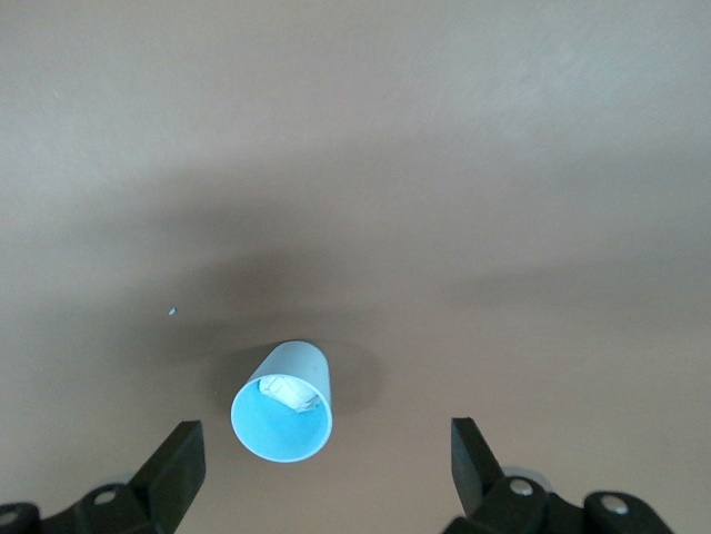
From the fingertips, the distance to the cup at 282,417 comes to 23 cm.
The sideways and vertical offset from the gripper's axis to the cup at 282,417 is 5 cm left and 9 cm down.
